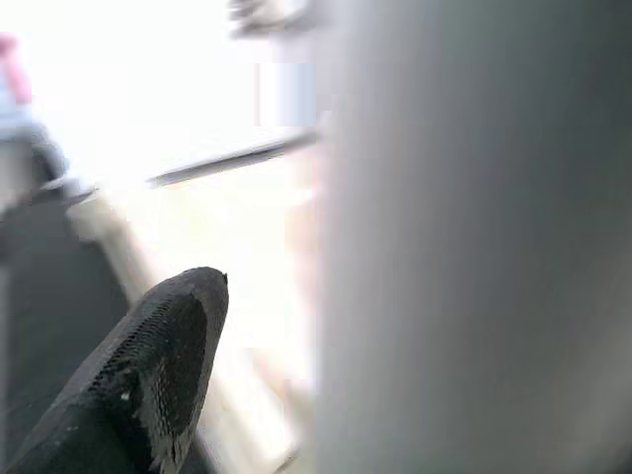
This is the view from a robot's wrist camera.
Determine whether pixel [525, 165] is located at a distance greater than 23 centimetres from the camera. No
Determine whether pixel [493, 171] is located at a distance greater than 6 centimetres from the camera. Yes
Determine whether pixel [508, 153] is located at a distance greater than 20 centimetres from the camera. No
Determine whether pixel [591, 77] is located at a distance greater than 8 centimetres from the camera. Yes
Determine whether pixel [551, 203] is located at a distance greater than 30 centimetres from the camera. No
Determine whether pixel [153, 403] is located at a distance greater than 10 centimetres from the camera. No
